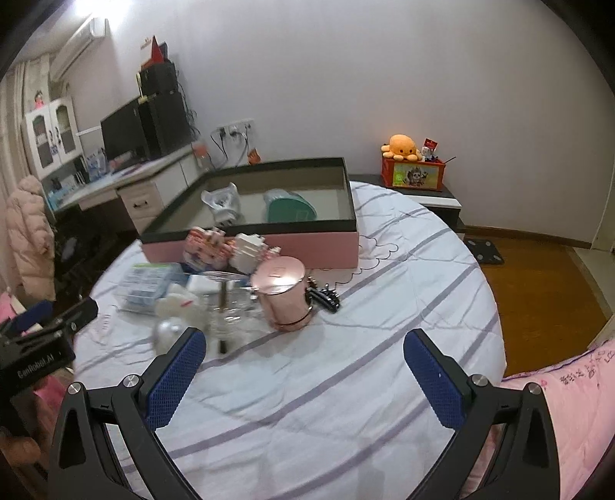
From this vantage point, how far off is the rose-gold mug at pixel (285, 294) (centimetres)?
18.0 centimetres

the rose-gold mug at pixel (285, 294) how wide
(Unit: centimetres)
3.8 centimetres

